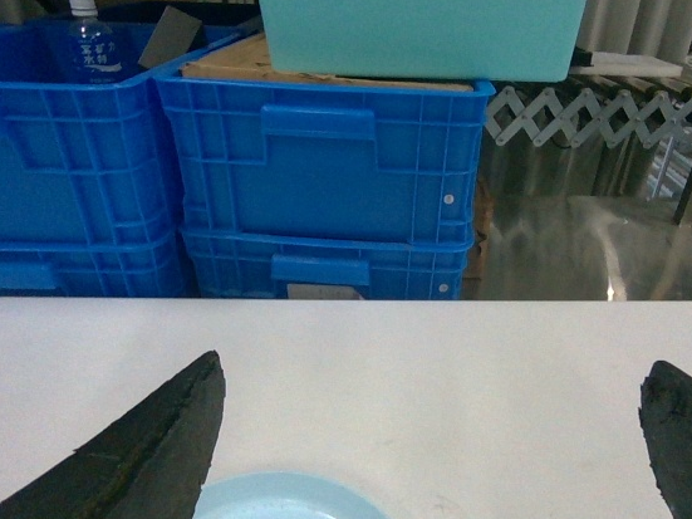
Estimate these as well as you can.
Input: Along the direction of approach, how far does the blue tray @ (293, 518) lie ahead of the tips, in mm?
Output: The axial distance from the jaws to the blue tray @ (293, 518) is 110 mm.
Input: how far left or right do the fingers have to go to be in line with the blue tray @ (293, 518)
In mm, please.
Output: The arm's lateral step to align the jaws with the blue tray @ (293, 518) is 70 mm left.
